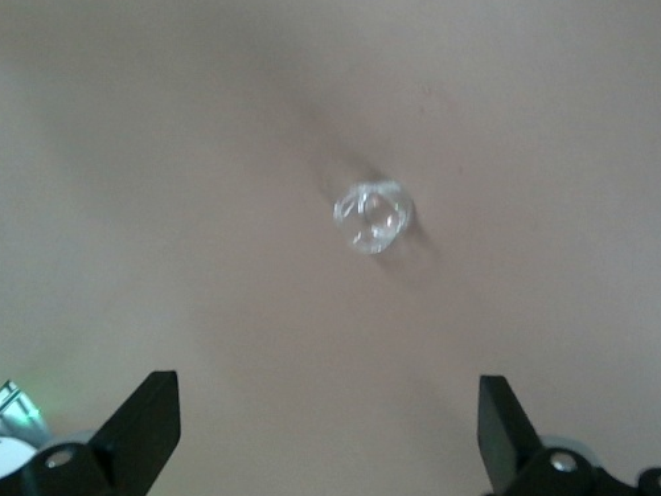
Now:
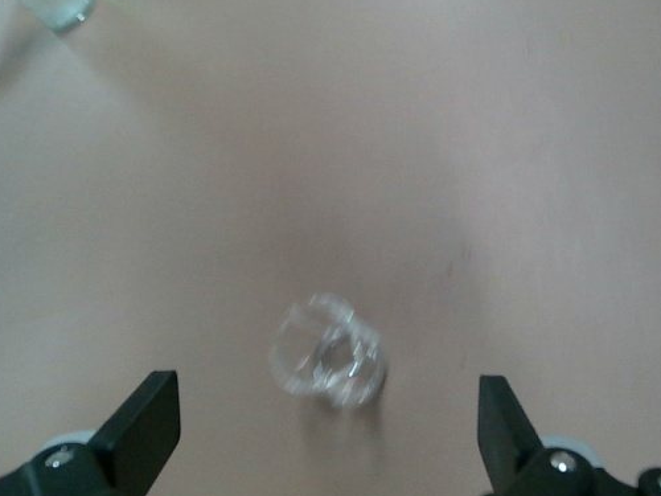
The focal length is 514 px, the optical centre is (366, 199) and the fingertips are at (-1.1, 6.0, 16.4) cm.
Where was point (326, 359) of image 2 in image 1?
[375, 219]
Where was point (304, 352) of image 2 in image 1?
[358, 228]
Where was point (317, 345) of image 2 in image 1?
[363, 215]
